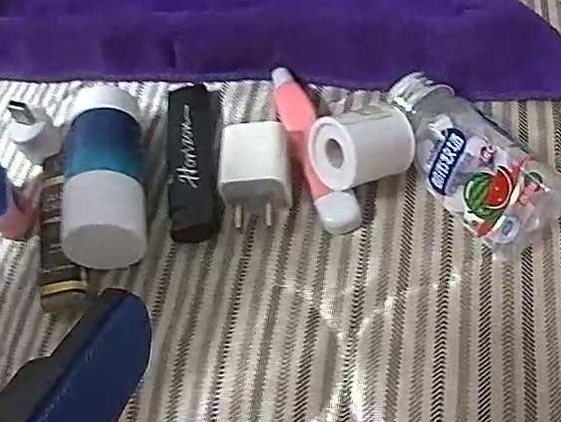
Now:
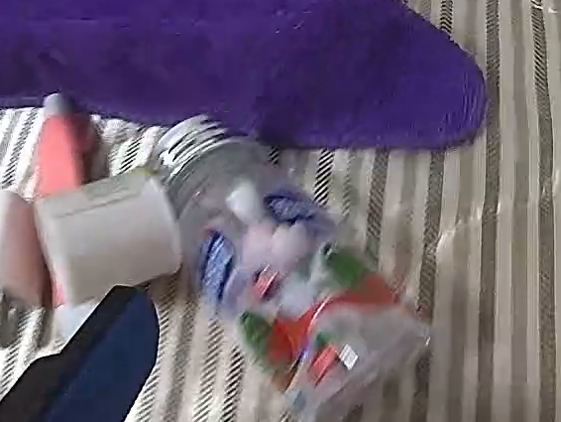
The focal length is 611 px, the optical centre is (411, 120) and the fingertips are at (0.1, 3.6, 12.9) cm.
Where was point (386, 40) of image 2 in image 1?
[522, 35]
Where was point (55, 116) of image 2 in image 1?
[288, 81]
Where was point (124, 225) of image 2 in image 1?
[386, 133]
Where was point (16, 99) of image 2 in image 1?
[240, 74]
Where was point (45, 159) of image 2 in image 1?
[286, 107]
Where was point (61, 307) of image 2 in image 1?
[324, 198]
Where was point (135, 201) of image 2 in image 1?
[390, 118]
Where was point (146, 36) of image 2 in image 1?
[377, 25]
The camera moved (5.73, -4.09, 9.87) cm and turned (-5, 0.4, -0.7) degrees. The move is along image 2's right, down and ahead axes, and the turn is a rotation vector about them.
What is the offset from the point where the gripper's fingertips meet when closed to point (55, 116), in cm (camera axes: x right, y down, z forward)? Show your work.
Match in image 1: (288, 81)
Lens distortion: too large to triangulate
Depth by eye ≈ 17.4 cm
Right of the camera ≈ -11.6 cm
Down from the camera ≈ -0.1 cm
From the fingertips = (right, down, depth) − fingertips = (-11.6, -0.1, 17.4) − (0.1, 3.6, 12.9) = (-11.7, -3.7, 4.5) cm
Would closing now pinch that exact spot? no
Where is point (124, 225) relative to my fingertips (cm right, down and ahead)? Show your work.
Match in image 1: (386, 133)
Lens distortion: too large to triangulate
Depth by eye ≈ 13.4 cm
Right of the camera ≈ -6.9 cm
Down from the camera ≈ 2.5 cm
From the fingertips = (right, down, depth) − fingertips = (-6.9, 2.5, 13.4) − (0.1, 3.6, 12.9) = (-7.0, -1.1, 0.5) cm
Would closing now pinch that exact spot? no
